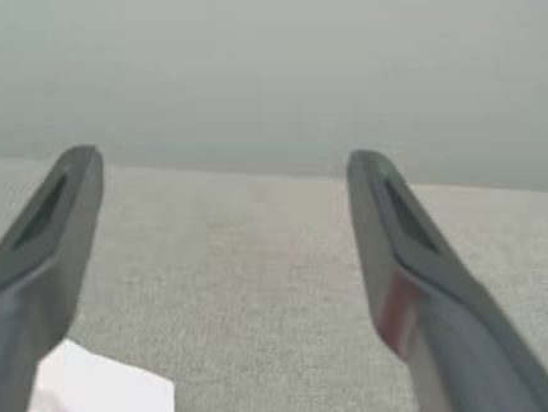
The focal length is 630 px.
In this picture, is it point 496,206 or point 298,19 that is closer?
point 496,206

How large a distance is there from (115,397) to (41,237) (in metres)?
0.22

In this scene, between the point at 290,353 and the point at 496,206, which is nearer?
the point at 290,353

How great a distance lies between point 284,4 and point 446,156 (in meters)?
0.21

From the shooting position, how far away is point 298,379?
1.016 feet

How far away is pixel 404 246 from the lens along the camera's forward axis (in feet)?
0.29

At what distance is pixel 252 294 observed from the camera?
34.9 centimetres

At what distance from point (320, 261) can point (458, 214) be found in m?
0.11

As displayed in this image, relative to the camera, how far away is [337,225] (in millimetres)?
404

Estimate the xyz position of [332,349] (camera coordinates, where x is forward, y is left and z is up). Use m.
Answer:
(0.325, -0.027, -0.069)

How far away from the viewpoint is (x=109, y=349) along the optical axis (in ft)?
1.01

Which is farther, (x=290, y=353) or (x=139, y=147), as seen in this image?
(x=139, y=147)

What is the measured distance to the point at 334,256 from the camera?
0.38 m

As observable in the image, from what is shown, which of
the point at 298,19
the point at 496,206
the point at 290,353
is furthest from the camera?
the point at 298,19

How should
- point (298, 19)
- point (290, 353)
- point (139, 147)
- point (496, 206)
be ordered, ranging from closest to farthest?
point (290, 353) → point (496, 206) → point (298, 19) → point (139, 147)

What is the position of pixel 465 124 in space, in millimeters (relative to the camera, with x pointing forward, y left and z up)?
(589, -174, 76)

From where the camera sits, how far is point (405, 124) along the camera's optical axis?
593mm

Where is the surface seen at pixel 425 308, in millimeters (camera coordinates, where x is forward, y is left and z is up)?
(84, -19, -13)

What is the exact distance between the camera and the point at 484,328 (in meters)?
0.08

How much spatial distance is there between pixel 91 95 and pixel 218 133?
5.28 inches

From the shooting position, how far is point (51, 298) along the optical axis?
0.08 meters

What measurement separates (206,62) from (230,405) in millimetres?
355

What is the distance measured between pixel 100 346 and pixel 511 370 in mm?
265
